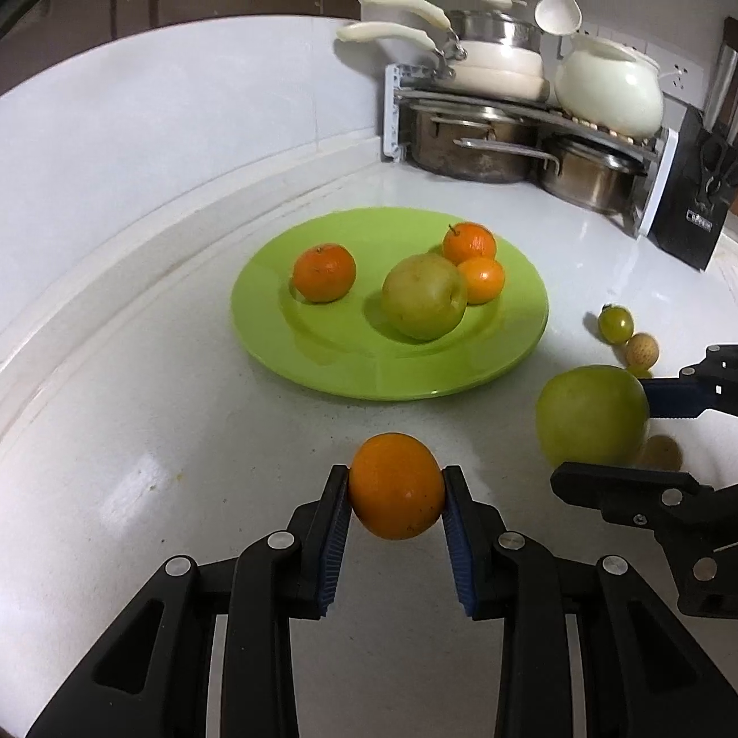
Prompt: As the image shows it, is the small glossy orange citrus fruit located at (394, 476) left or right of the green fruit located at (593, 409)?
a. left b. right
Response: a.

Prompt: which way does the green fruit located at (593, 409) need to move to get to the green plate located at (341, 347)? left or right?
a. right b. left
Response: b.

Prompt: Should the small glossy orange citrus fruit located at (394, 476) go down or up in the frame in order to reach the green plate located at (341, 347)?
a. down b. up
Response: b.

